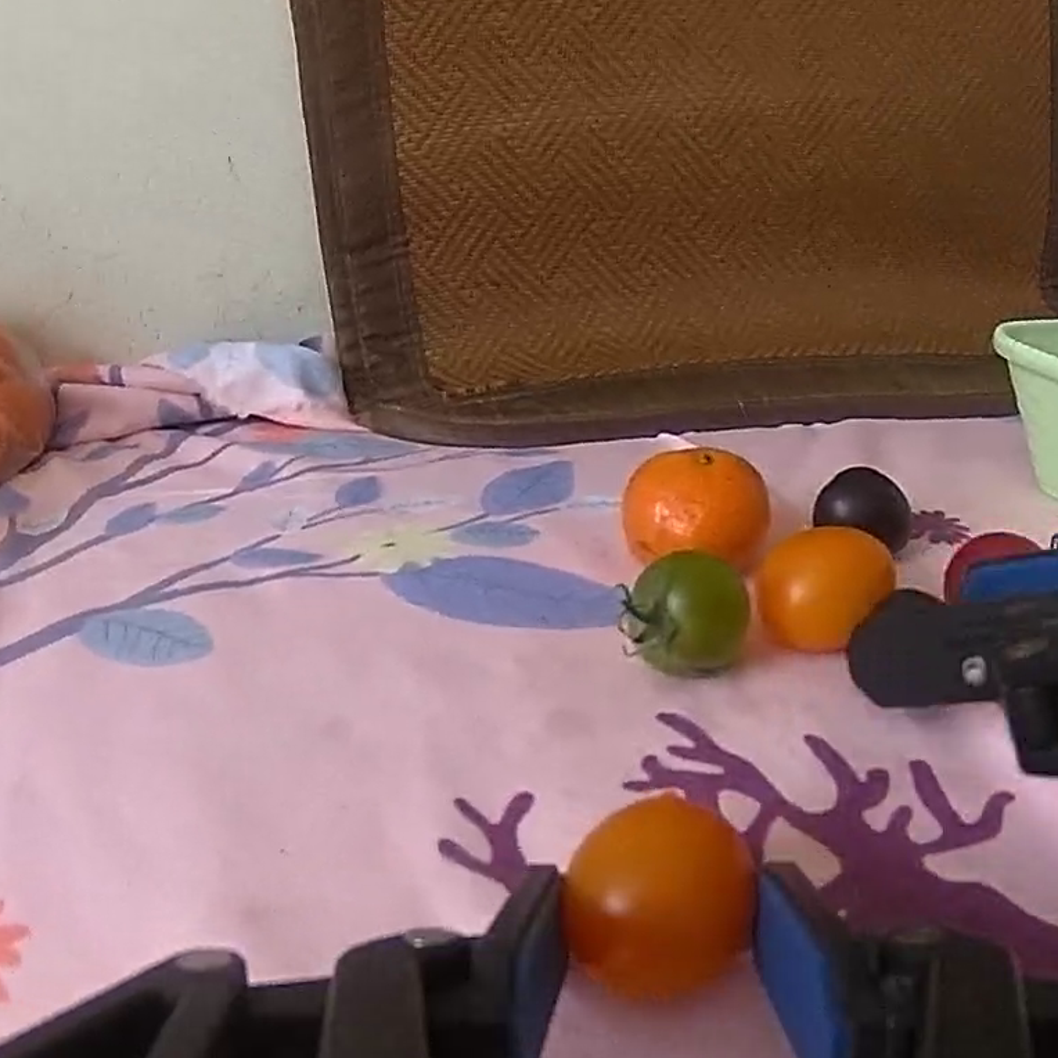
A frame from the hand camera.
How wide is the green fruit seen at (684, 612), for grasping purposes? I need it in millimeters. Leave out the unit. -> 28
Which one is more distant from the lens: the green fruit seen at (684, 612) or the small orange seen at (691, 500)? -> small orange
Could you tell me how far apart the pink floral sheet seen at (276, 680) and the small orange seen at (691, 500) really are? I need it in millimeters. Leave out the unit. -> 113
